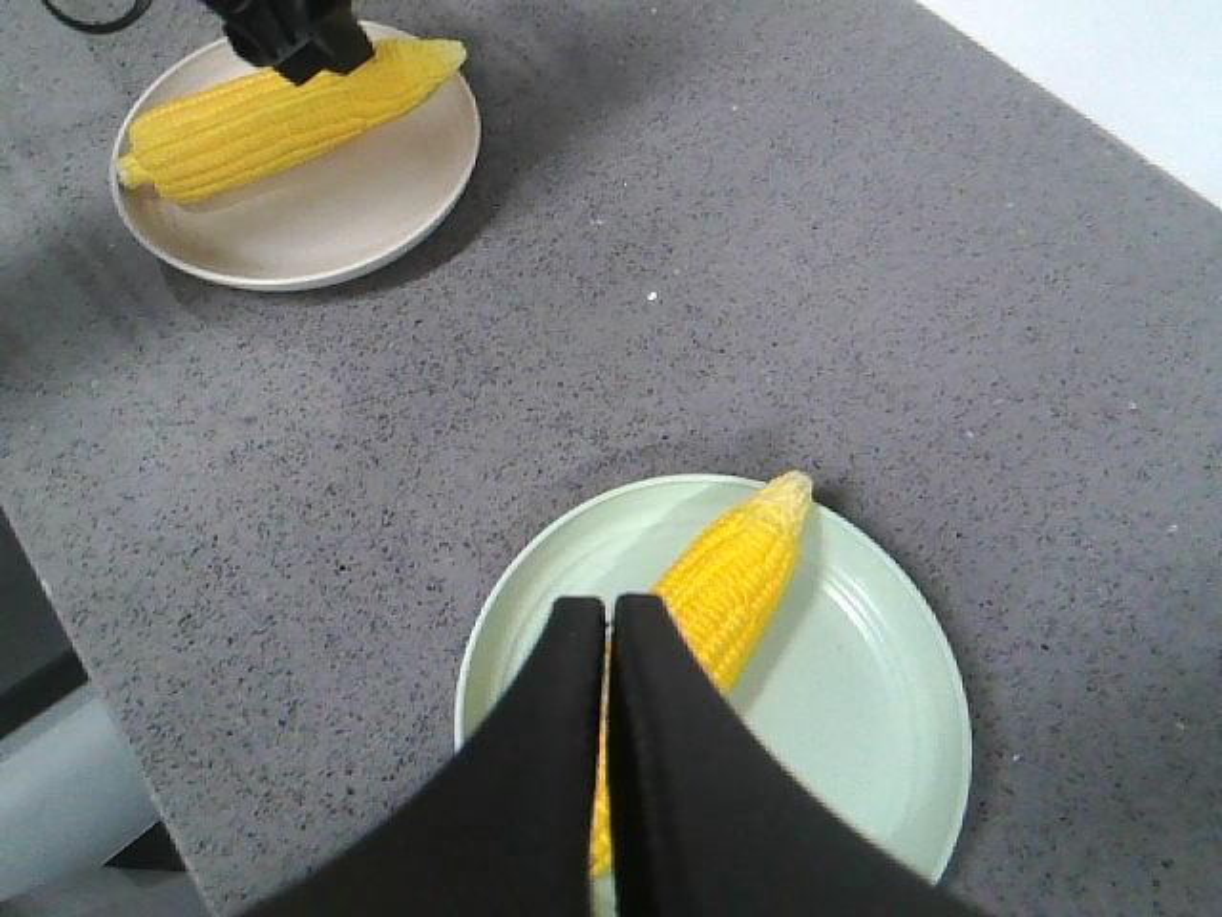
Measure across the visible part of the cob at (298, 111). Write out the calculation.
Physical size ≈ 19.4 cm
Edges: (119, 173), (464, 55)
Size in pixels = √((464 − 119)² + (173 − 55)²) = 365 px
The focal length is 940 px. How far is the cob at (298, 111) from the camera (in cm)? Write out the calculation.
Depth = focal length × physical size / size in pixels = 940 × 19.4 / 365 = 50.0 cm
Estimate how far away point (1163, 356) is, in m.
0.48
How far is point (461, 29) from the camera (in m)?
0.60
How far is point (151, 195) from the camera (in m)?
0.51
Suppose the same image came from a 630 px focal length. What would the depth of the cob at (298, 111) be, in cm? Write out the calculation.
Depth = focal length × physical size / size in pixels = 630 × 19.4 / 365 = 33.5 cm
